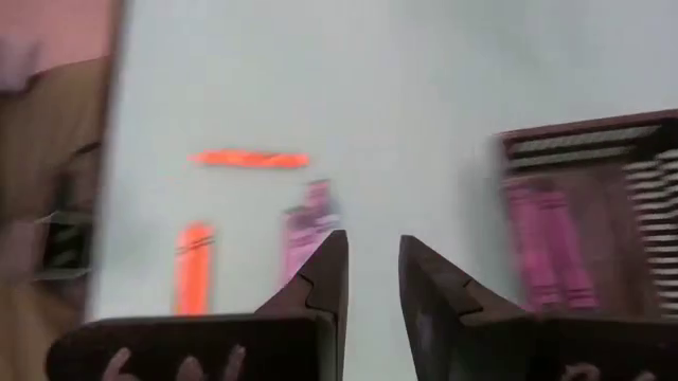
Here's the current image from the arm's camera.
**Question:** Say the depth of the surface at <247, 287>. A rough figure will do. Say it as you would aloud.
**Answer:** Twenty-six centimetres.

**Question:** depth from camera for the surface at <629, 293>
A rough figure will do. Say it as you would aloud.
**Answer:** Twenty-two centimetres.

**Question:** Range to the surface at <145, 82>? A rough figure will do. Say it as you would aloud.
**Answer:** Thirty-one centimetres.

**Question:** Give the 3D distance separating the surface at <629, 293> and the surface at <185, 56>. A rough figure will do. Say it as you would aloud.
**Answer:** Thirty-nine centimetres.

